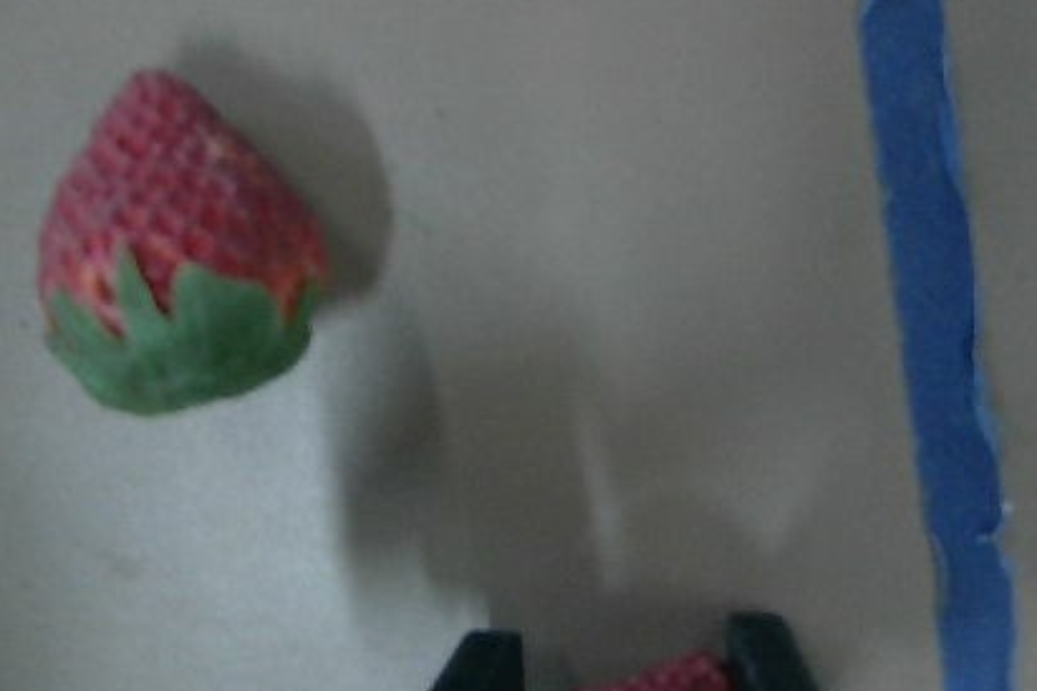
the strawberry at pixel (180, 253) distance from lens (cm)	12
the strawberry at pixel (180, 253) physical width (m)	0.03
